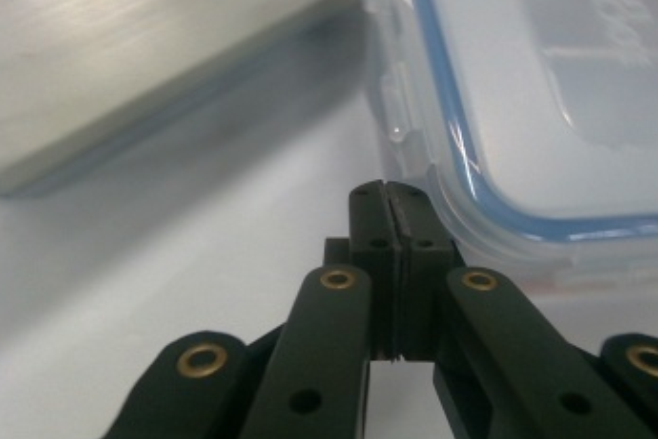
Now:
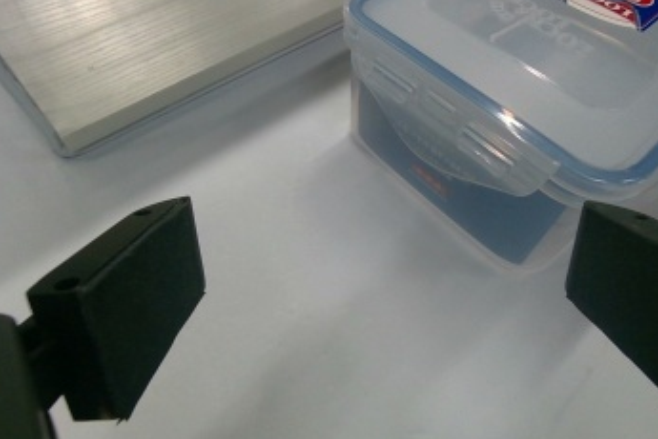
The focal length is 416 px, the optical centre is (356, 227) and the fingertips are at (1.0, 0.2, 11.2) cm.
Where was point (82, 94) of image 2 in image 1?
[18, 99]
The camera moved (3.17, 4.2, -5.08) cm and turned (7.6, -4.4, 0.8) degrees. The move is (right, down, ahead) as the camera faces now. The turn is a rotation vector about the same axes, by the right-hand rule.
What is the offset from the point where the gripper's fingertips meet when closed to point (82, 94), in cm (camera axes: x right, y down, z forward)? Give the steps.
Match in image 1: (18, 99)
Lens distortion: small
Corrected for the turn = (18, 99) rotated by (-7.6, 4.4, -0.8) degrees = (75, 167)
Parallax in y = 167 - 94 = 73 px
Pixels from centre = 167 - 227 = -60 px
Depth = (focal length * move down - pixels from centre * move ahead) / parallax = (416 * 4.2 - (-60) * (-5.08)) / 73 = (1747.2 - 304.8) / 73 = 1442.4 / 73 = 19.8 cm
Right of the camera ≈ -13.2 cm
Down from the camera ≈ -6.4 cm
Offset = (right, down, depth) - fingertips = (-13.2, -6.4, 19.8) - (1.0, 0.2, 11.2) = (-14.2, -6.6, 8.6) cm
Would the fingertips close on that exact spot? no
